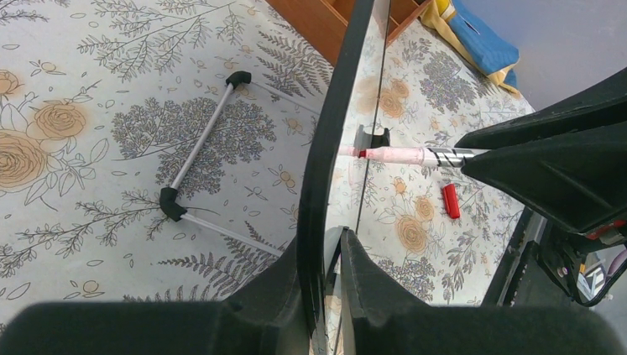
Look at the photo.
The red marker cap @ x=451, y=200 appears at a camera distance of 0.406 m.
From the lens, the spot at x=615, y=105 is about 0.164 m away.
The distance between the lens and the spot at x=463, y=248 is 0.392 m.
As far as I can tell, the spot at x=303, y=49 is 0.406 m from the camera.
Of the spot at x=618, y=108 and the spot at x=600, y=20, the camera is closer to the spot at x=618, y=108.
The distance from the camera to the spot at x=293, y=344 is 0.070 m.
The picture puts the spot at x=385, y=310 at a depth of 0.069 m.
